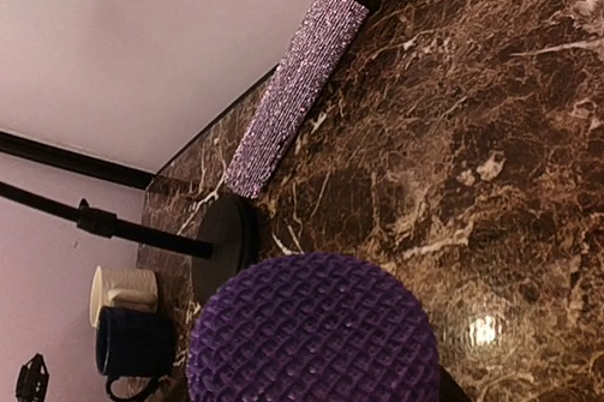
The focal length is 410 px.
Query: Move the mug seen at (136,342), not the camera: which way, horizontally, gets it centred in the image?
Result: right
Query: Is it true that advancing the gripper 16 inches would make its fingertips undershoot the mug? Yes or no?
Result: no
